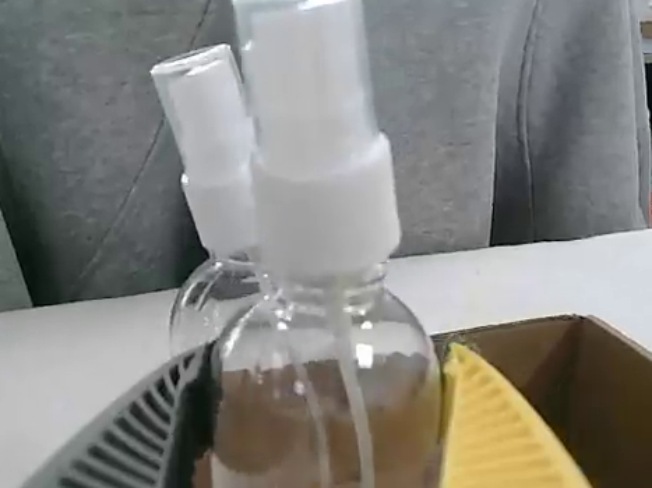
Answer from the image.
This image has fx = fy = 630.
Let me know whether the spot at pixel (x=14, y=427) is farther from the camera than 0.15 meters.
Yes.
